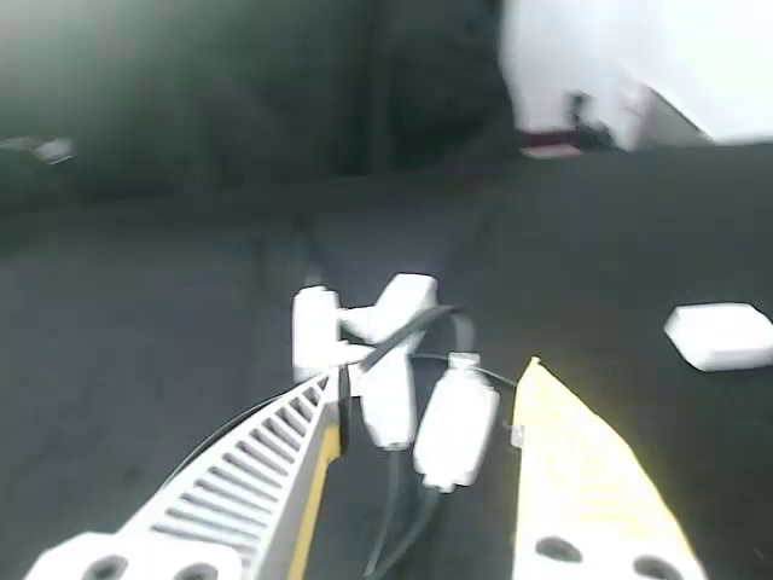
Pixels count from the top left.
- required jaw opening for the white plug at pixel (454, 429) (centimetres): 3.5
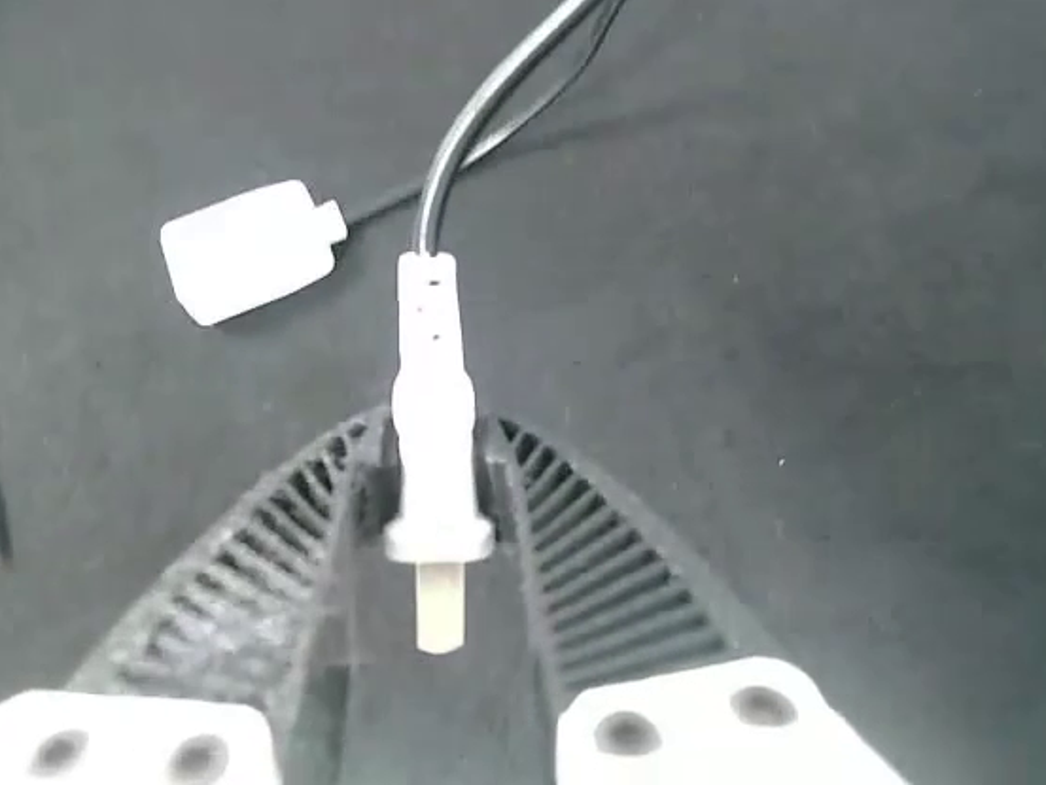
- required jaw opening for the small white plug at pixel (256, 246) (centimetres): 3.5
